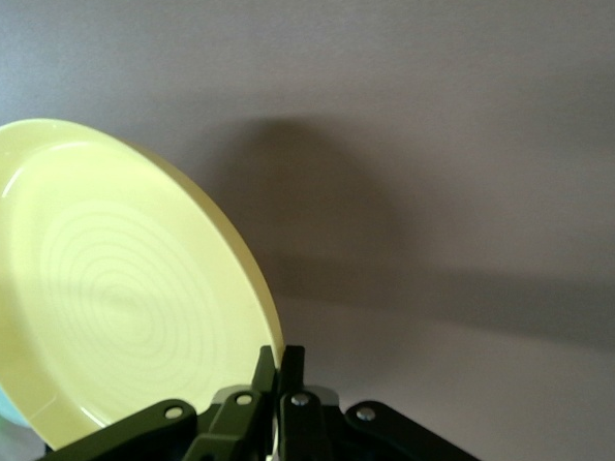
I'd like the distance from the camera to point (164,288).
7.2 in
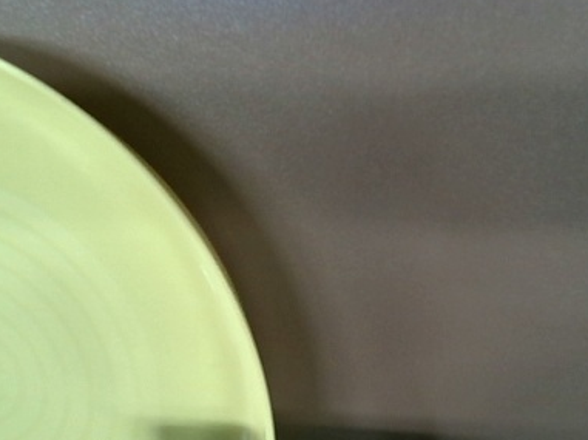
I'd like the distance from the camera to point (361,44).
4.8 in
